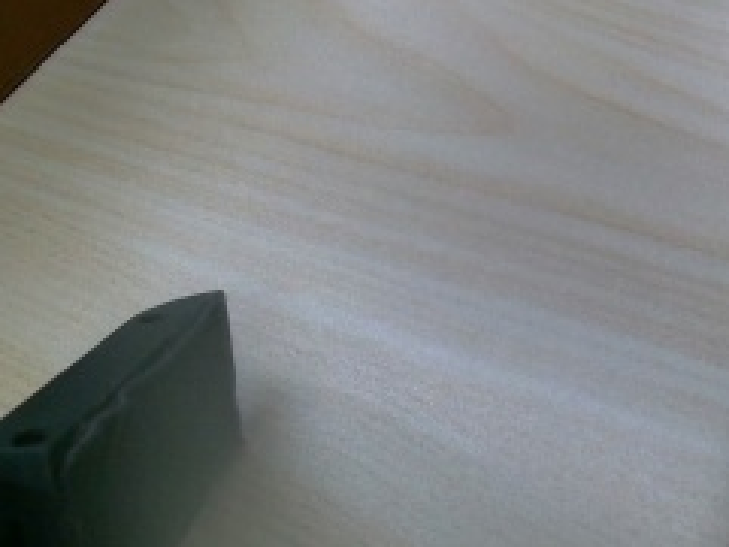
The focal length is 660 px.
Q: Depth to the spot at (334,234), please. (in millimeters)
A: 119mm
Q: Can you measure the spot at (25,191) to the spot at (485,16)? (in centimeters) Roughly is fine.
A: 10cm
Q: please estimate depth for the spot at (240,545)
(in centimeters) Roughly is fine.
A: 10cm
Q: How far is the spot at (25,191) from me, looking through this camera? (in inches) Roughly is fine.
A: 5in
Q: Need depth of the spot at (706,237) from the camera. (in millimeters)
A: 108mm
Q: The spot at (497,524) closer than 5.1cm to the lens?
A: No
